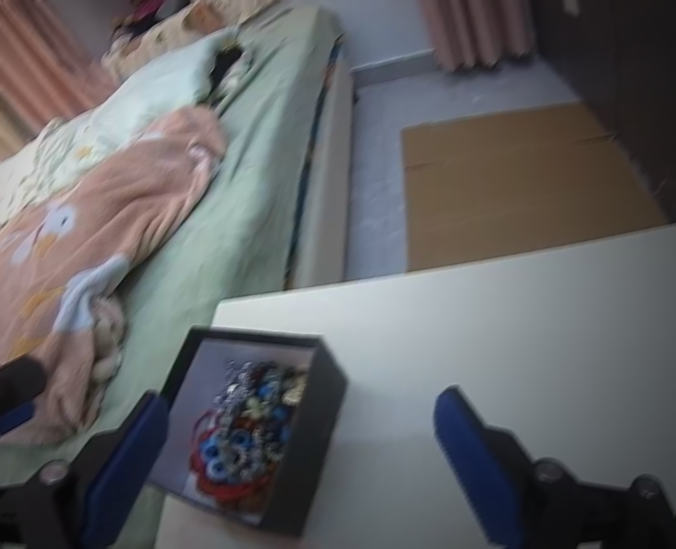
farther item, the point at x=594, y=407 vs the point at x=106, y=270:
the point at x=106, y=270
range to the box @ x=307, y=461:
0.208 m
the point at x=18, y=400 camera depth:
0.115 m
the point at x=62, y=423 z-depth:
0.307 m
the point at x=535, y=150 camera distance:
1.006 m
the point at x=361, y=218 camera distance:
1.075 m
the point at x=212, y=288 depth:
0.398 m
